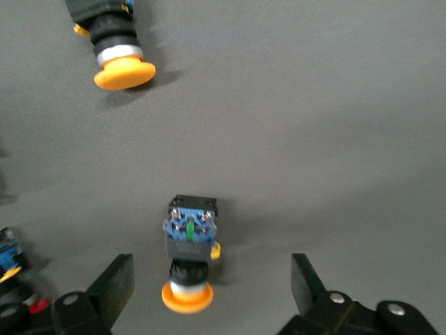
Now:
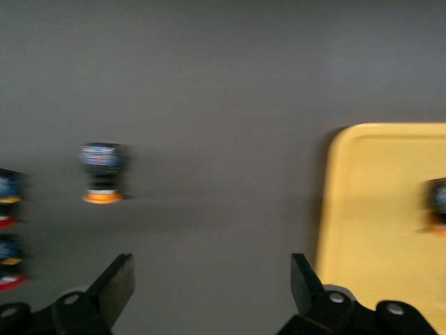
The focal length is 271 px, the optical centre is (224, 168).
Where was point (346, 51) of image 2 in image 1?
out of view
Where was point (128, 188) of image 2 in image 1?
[167, 53]
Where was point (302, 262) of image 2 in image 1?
on the gripper
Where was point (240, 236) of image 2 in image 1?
[418, 72]
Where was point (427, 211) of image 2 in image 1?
out of view
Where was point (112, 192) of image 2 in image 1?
[138, 51]
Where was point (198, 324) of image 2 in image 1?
[382, 292]
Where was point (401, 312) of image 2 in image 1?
on the gripper
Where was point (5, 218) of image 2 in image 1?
out of view
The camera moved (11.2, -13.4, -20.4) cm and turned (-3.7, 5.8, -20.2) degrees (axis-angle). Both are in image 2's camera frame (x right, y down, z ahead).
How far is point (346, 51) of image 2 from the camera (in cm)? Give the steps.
In image 1: out of view, so can't triangulate
Depth by eye ≈ 33.3 cm
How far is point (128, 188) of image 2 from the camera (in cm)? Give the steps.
In image 1: (167, 53)
Lens distortion: small
Without the rotation = (167, 53) rotated by (3.7, -5.8, 20.2) degrees = (185, 11)
Shift in y = 11 - 188 = -177 px
Pixels from centre = 11 - 168 = -157 px
Depth = (focal length × move down - pixels from centre × move ahead) / shift = (271 × (-13.4) - (-157) × (-20.4)) / (-177) = (-3631.4 - 3202.8) / (-177) = -6834.2 / (-177) = 38.6 cm
